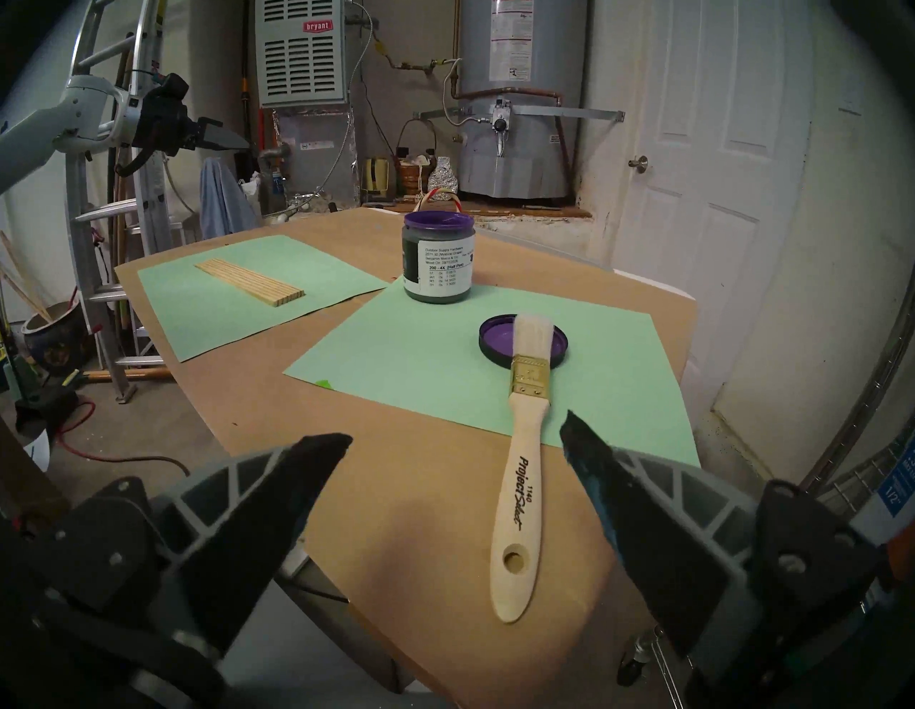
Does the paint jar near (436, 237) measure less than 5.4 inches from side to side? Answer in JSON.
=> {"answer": true}
